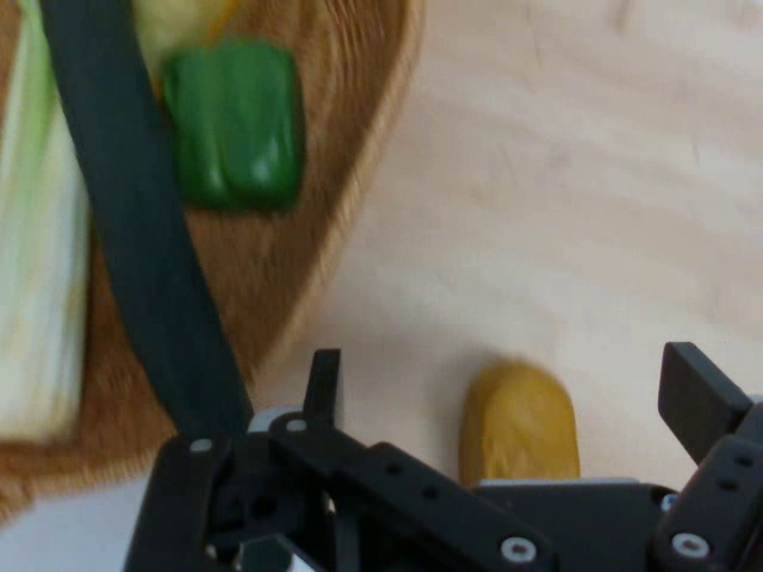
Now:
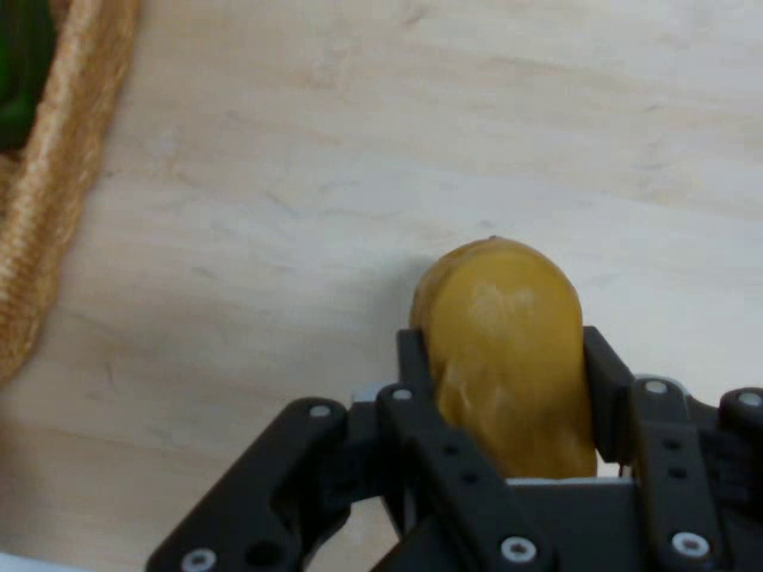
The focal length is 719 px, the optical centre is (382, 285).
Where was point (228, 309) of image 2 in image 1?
[392, 363]
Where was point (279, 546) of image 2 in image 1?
on the gripper
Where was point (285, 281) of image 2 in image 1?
[435, 350]
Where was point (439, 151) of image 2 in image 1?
[560, 269]
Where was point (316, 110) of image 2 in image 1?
[473, 223]
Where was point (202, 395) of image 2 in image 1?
[366, 421]
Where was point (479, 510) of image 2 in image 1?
on the gripper
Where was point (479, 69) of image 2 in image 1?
[600, 211]
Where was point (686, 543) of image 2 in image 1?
on the gripper
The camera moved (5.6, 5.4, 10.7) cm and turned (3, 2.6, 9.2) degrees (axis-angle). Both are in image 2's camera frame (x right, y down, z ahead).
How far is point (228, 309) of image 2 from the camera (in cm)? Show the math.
In image 1: (392, 363)
Lens distortion: small
Without the rotation = (392, 363) rotated by (-3, -2.6, -9.2) degrees = (375, 401)
Disparity in x = 375 − 228 = 147 px
Pixels from centre = 375 − 382 = -7 px
Depth = (focal length × move right − pixels from centre × move ahead) ÷ disparity = (719 × 5.6 − (-7) × 10.7) ÷ 147 = (4026.4 − (-74.9)) ÷ 147 = 4101.3 ÷ 147 = 27.9 cm
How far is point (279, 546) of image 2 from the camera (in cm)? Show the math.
In image 1: it moves with the camera, so can't triangulate
Depth by eye ≈ 10.2 cm
